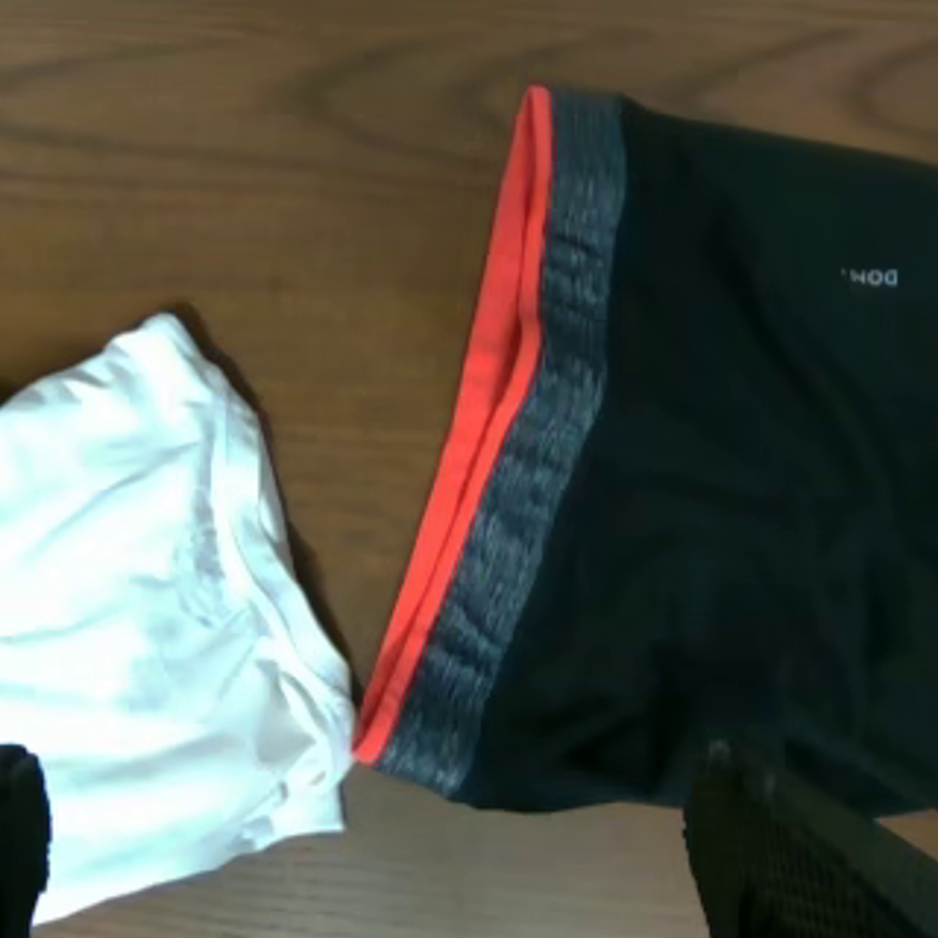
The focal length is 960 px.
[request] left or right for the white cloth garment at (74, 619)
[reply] I'd say left.
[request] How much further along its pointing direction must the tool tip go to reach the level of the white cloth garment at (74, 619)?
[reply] Estimated 25.0 centimetres.
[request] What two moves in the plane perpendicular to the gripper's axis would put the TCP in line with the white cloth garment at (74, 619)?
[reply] It's 12.1 centimetres to the left and 16.1 centimetres down in the gripper's frame.
